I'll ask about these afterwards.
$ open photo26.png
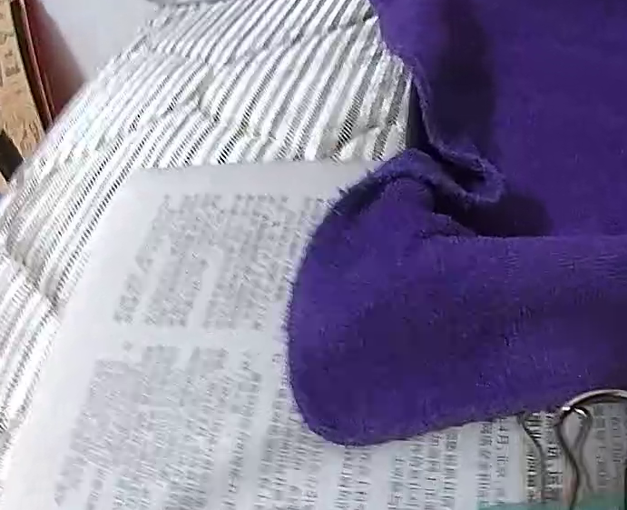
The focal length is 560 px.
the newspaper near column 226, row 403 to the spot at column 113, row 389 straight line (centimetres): 4
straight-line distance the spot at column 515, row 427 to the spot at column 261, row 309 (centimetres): 8
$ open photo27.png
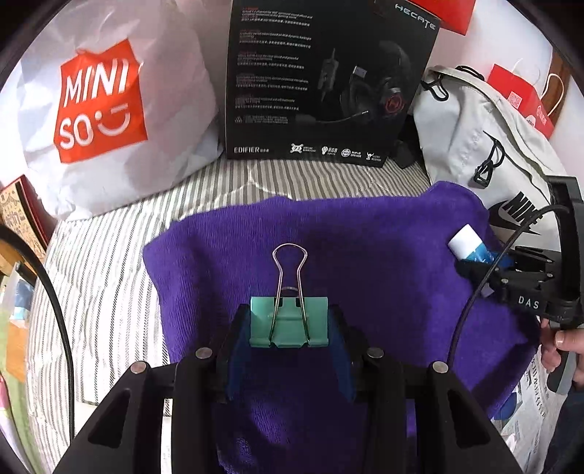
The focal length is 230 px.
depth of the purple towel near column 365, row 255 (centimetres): 18
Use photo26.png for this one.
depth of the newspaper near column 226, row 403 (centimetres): 14
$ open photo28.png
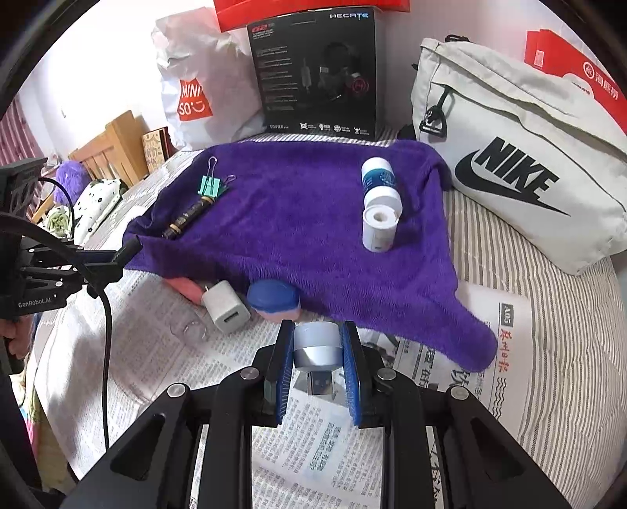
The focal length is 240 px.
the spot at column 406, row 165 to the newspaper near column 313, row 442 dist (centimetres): 29
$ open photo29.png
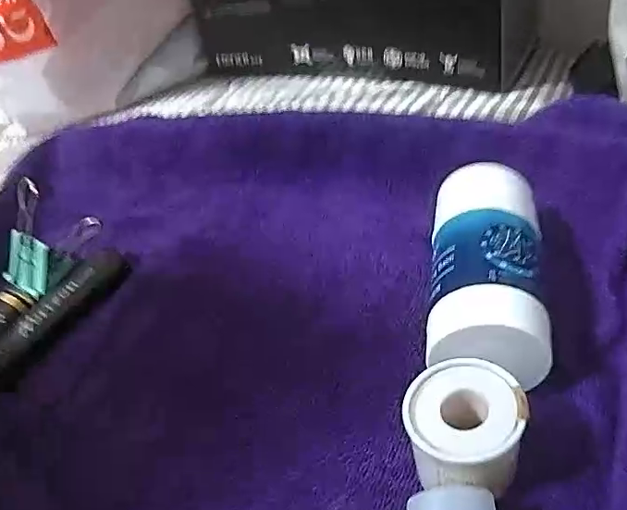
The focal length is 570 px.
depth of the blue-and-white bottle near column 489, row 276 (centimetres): 15
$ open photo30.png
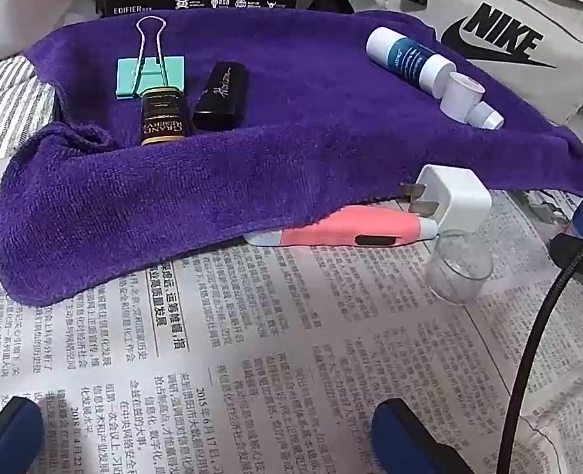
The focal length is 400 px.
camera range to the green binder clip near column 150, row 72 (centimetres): 22
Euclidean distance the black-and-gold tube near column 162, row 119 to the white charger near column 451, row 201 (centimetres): 14
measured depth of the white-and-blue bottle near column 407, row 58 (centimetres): 29
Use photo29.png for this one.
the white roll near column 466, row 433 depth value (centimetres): 12
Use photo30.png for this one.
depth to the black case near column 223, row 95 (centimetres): 21
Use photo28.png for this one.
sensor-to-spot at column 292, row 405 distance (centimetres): 14
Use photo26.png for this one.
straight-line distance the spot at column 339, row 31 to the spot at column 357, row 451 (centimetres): 22
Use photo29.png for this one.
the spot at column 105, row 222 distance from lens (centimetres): 29
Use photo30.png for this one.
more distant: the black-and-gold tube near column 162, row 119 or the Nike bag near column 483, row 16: Nike bag
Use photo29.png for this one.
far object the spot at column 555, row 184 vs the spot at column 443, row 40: spot at column 443, row 40
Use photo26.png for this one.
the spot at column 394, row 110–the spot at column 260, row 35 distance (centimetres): 12
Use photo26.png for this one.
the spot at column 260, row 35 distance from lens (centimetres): 29
